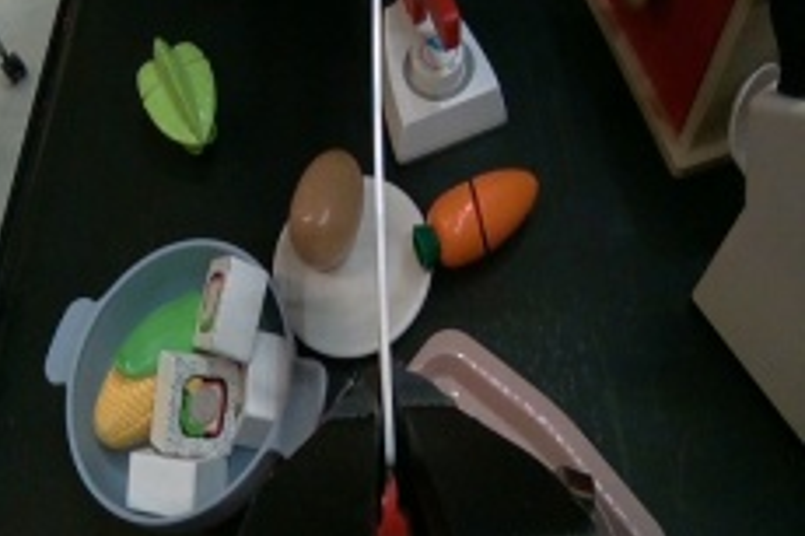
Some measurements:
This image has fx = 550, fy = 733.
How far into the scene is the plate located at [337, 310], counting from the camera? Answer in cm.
about 33.6 centimeters
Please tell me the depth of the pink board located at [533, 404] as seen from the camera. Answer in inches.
about 11.5 inches
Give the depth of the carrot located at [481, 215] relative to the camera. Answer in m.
about 0.319 meters
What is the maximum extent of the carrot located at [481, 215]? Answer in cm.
about 7.9 centimeters
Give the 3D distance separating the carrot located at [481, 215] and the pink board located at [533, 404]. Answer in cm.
about 8.7 centimeters
